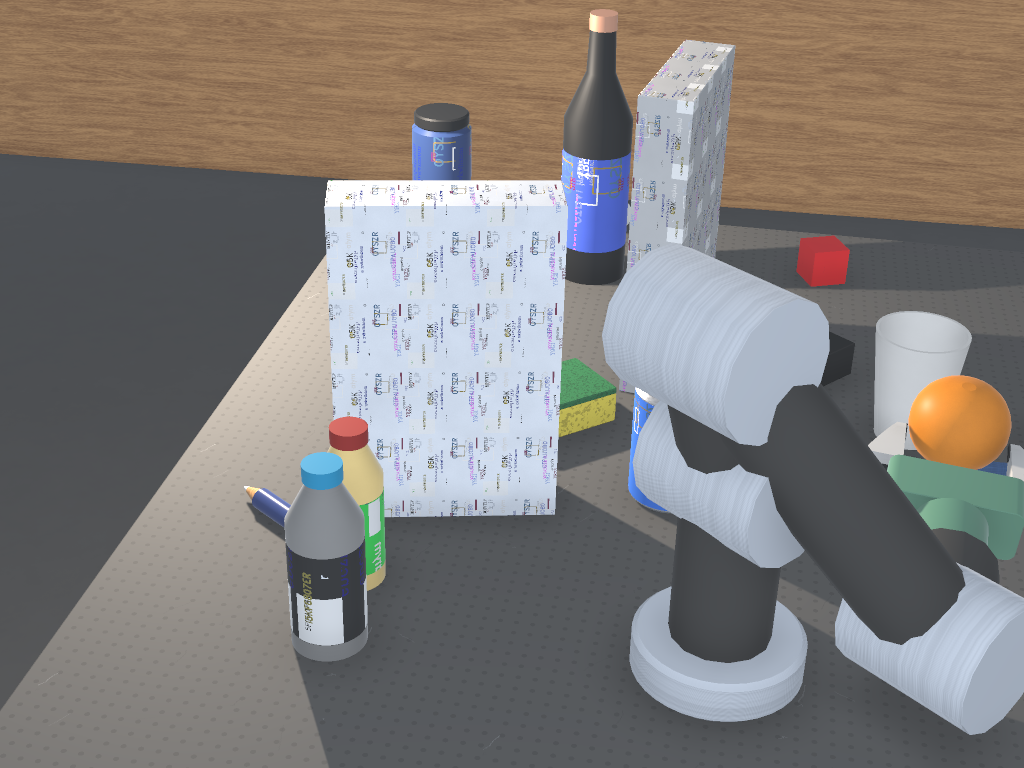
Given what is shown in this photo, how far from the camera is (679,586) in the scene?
1072 mm

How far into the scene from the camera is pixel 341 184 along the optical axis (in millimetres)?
1187

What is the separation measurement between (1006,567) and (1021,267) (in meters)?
0.634

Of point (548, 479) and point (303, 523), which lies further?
point (548, 479)

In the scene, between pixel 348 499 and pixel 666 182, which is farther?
pixel 666 182

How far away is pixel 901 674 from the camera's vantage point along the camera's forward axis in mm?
1026

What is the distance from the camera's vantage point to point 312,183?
4.084 metres

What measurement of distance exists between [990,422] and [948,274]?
1.908ft

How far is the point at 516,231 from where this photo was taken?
1.166 m

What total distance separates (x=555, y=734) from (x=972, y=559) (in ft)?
1.050

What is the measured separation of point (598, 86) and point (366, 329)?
21.17 inches

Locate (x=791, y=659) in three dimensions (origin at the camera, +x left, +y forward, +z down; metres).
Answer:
(-0.201, 1.081, 0.198)

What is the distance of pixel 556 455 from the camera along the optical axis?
1268 mm

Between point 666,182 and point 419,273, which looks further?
point 666,182

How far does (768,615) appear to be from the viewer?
107.2cm

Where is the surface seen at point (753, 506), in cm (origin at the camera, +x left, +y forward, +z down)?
(-15.6, 97.2, 7.9)

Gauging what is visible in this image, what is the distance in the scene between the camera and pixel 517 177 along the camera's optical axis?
13.269ft

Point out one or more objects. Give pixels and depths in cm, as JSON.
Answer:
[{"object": "cube", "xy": [822, 261], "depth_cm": 170.2}, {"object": "cup", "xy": [913, 366], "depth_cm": 135.3}]
